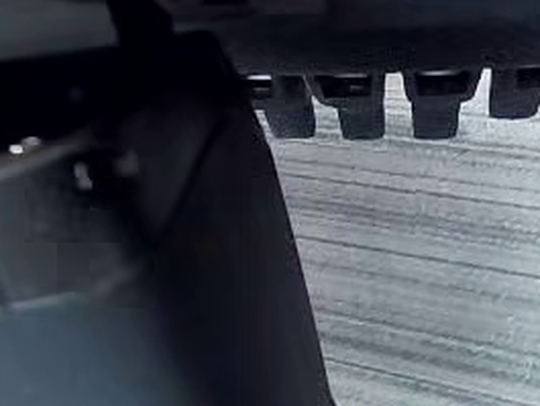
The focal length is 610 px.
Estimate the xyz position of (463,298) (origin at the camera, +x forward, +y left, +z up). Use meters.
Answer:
(0.542, -0.178, -0.088)

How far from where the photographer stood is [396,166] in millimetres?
589

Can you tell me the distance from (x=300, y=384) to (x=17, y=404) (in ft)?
0.105

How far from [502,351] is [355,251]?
0.546 feet

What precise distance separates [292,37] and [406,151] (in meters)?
0.534

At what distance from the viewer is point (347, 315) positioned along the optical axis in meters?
0.589

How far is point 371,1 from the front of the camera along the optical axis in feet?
0.200

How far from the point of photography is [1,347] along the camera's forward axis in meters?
0.050

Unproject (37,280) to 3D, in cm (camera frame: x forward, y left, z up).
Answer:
(4.9, 1.7, -0.6)

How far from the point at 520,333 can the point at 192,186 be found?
1.728ft

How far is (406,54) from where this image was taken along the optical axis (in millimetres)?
74

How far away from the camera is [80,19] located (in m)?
0.053

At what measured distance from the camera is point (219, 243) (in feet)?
0.195

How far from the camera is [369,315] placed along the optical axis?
1.901 feet

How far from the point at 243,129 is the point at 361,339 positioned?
1.764ft

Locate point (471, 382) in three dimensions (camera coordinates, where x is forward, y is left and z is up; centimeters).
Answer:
(52.9, -18.2, -16.3)

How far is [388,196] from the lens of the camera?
588 mm
